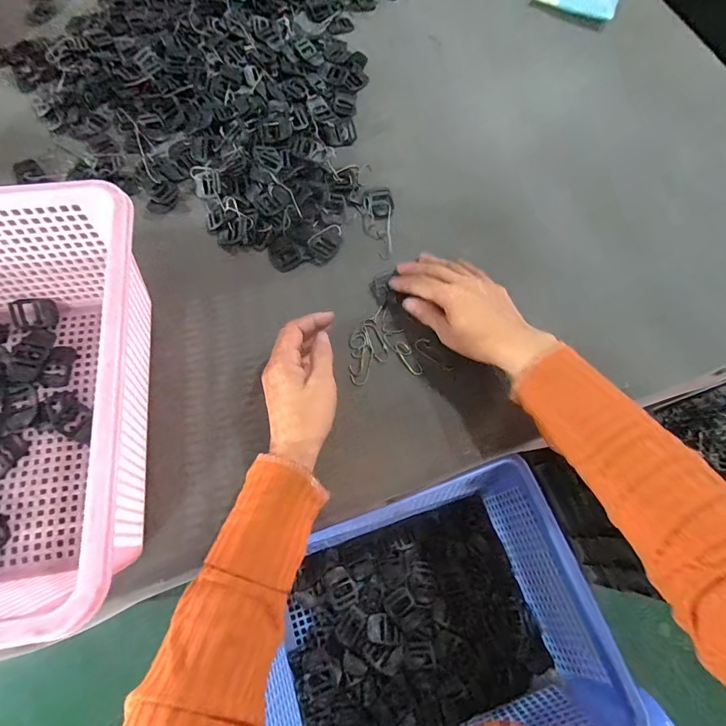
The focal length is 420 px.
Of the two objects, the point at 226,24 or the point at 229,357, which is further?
the point at 226,24

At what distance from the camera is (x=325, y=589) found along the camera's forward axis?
0.441 m

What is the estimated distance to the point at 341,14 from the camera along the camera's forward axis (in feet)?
2.023

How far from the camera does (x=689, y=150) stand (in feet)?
1.743

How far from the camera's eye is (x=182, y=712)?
238 mm

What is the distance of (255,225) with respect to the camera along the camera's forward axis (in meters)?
0.447

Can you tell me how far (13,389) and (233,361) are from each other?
0.199 meters

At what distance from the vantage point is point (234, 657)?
26.3cm

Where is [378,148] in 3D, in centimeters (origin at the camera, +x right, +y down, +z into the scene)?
(1.9, -26.9, 52.5)

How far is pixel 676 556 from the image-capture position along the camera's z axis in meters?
0.283

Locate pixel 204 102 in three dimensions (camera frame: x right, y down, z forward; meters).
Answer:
(-0.197, -0.324, 0.519)

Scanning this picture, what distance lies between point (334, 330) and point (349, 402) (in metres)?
0.079

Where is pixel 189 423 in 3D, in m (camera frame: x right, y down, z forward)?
(-0.160, 0.055, 0.385)

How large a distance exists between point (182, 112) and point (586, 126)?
1.845ft

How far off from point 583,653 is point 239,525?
13.07 inches

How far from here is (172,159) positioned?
50.0 centimetres

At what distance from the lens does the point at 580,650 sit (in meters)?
0.380

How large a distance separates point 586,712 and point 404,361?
0.340m

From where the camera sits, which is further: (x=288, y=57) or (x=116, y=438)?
(x=288, y=57)

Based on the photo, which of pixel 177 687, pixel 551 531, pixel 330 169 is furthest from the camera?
pixel 330 169

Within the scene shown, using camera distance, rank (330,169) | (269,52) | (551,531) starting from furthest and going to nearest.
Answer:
(269,52) > (330,169) > (551,531)

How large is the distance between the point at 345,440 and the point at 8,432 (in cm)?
30.2

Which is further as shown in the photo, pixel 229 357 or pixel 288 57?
pixel 288 57
